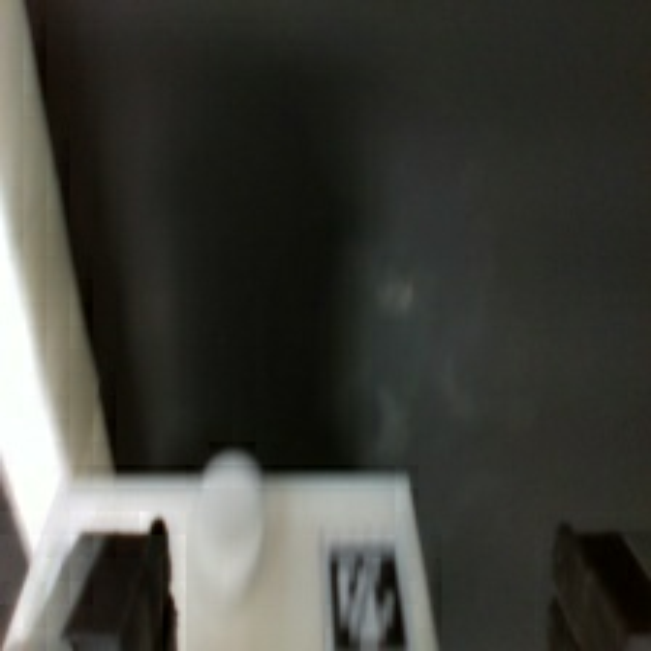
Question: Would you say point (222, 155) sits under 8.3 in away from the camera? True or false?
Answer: True.

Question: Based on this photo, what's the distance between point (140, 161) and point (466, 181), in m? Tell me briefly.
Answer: Between point (140, 161) and point (466, 181), the distance is 0.122 m.

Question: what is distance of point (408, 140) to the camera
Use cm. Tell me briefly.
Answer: Looking through the camera, point (408, 140) is about 17.2 cm away.

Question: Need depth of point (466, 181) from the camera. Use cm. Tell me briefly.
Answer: The depth of point (466, 181) is 17.9 cm.

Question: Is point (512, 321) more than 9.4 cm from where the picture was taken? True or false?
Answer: True.

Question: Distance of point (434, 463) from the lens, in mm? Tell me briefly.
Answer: Looking through the camera, point (434, 463) is about 219 mm away.

